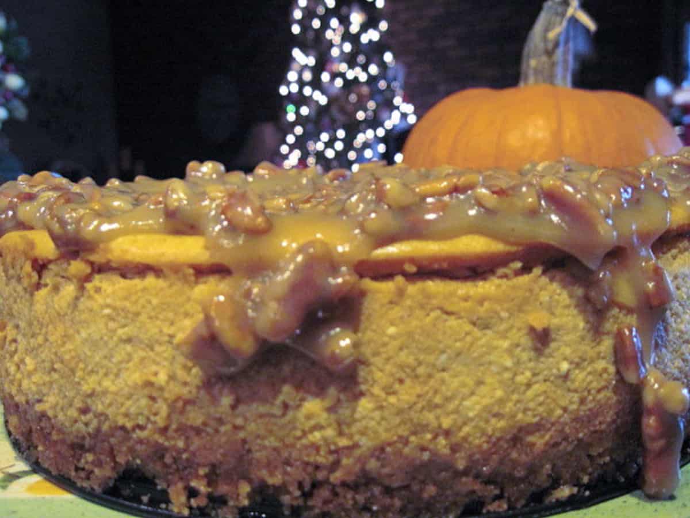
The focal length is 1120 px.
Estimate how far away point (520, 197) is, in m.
0.32
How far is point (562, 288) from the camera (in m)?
0.33
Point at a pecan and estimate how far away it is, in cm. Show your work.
Location: (299, 289)
Edges: (255, 329), (334, 260)
Span in pixels = √((334 − 255)² + (329 − 260)²) = 105 px
Physical span ≈ 2.8 cm
Depth = focal length × physical span / span in pixels = 1120 × 2.8 / 105 = 29.9 cm
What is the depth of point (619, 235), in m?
0.32
